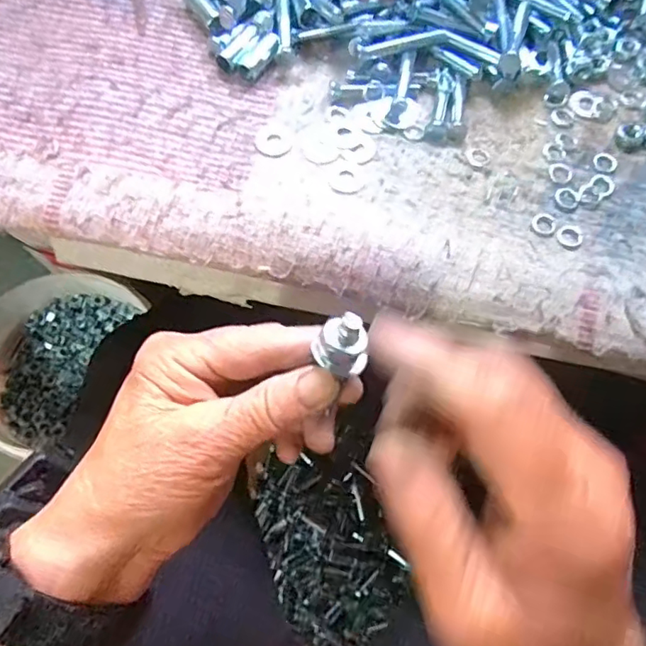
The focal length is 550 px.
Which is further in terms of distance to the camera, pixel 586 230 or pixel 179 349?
pixel 586 230

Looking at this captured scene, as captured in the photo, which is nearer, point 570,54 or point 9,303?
point 570,54

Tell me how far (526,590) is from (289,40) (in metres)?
0.333

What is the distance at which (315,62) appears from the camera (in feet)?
1.196

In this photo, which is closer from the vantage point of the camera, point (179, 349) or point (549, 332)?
point (179, 349)

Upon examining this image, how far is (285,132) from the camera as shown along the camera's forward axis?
33.9 centimetres

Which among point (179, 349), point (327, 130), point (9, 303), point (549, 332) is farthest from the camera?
point (9, 303)

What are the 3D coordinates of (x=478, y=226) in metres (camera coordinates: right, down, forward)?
(0.091, -0.056, 0.321)

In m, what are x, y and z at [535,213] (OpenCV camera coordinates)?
(0.126, -0.065, 0.328)

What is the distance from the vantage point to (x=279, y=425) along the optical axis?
20.3cm

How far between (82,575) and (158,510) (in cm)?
3.7

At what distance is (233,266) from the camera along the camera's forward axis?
30.5cm

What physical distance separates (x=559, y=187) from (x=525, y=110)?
6.1 centimetres

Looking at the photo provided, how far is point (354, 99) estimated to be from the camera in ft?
1.139

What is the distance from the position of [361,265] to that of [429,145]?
0.097m

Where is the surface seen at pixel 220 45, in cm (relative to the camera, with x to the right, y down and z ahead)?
(-6.5, -17.6, 35.1)

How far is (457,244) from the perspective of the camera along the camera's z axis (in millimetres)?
312

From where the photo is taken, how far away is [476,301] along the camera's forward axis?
302 mm

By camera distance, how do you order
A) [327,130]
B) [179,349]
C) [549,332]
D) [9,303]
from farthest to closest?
1. [9,303]
2. [327,130]
3. [549,332]
4. [179,349]

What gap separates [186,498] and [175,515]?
1.1cm

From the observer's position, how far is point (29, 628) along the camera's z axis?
0.616 ft

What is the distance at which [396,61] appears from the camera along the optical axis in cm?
34.8

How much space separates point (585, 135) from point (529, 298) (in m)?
0.127
